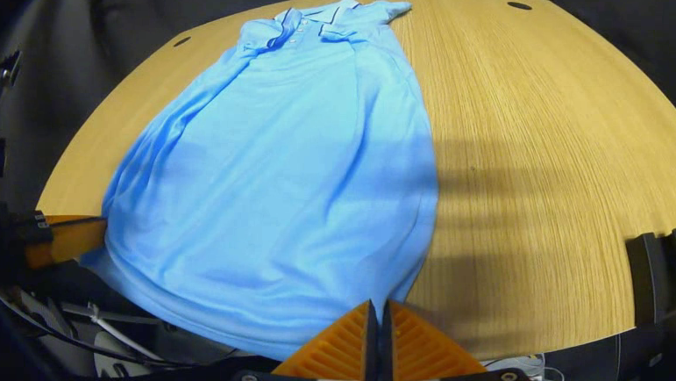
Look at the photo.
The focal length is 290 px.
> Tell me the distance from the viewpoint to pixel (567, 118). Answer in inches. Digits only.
6.9
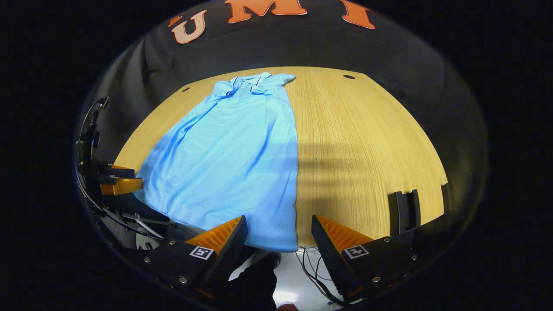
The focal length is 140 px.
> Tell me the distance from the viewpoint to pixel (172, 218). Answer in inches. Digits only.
5.9
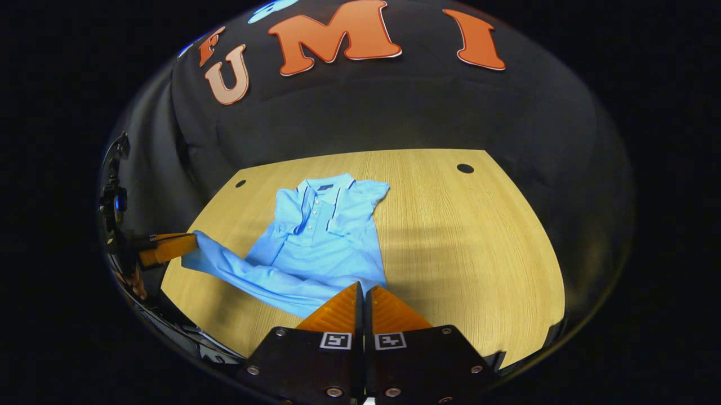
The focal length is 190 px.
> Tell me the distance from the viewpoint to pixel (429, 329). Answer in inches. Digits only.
2.6
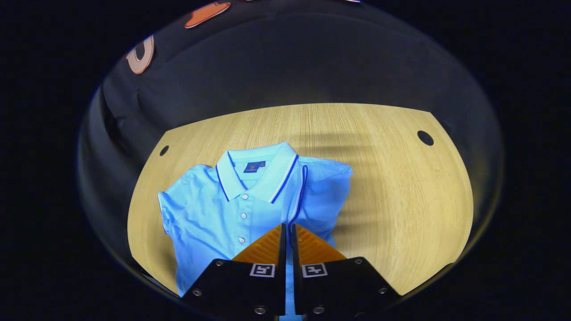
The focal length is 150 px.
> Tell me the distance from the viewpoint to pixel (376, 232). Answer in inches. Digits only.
6.1
